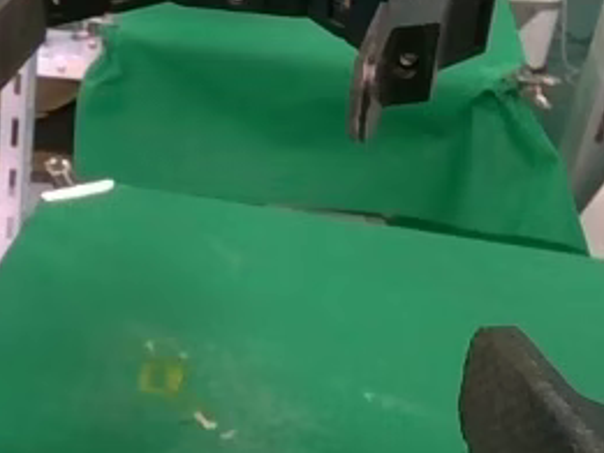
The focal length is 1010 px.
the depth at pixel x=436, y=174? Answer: ~149.0 cm
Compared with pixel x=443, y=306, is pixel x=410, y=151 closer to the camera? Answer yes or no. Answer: no
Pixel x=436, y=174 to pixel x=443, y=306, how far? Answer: ~62.8 cm
